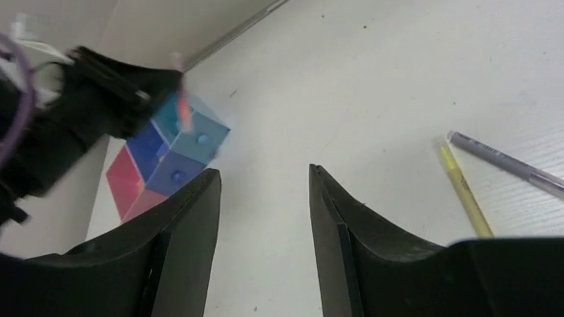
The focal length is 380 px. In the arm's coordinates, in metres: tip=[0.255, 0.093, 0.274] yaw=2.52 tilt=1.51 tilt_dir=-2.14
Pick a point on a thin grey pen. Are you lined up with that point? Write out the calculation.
Thin grey pen: at (541, 179)
Going straight down, the gripper lands at: (478, 281)
Error right in the image ~ 0.071 m
Error up in the image ~ 0.066 m
Image right, in the arm's axes = (cos(yaw), sin(yaw)) = (cos(2.52), sin(2.52)) = (-0.813, 0.582)
Image up, in the arm's axes = (-sin(yaw), cos(yaw)) = (-0.582, -0.813)
Move = error right * image right + error up * image up = 0.071 * (-0.813, 0.582) + 0.066 * (-0.582, -0.813) = (-0.096, -0.012) m
New position = tip + move = (0.255, 0.093) + (-0.096, -0.012) = (0.159, 0.081) m
Length of the move = sqrt((-0.096)**2 + (-0.012)**2) = 0.097 m
Lined up (within 0.02 m)? 0.097 >= 0.02, so no
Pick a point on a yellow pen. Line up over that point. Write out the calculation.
Yellow pen: at (459, 182)
Going straight down, the gripper lands at: (478, 281)
Error right in the image ~ 0.011 m, ignoring height (the point only appears left of the landing spot because of the viewpoint)
Error up in the image ~ 0.083 m
Image right, in the arm's axes = (cos(yaw), sin(yaw)) = (cos(2.52), sin(2.52)) = (-0.813, 0.582)
Image up, in the arm's axes = (-sin(yaw), cos(yaw)) = (-0.582, -0.813)
Move = error right * image right + error up * image up = 0.011 * (-0.813, 0.582) + 0.083 * (-0.582, -0.813) = (-0.057, -0.061) m
New position = tip + move = (0.255, 0.093) + (-0.057, -0.061) = (0.198, 0.032) m
Length of the move = sqrt((-0.057)**2 + (-0.061)**2) = 0.083 m
Lined up already (within 0.02 m)? 0.083 >= 0.02, so no
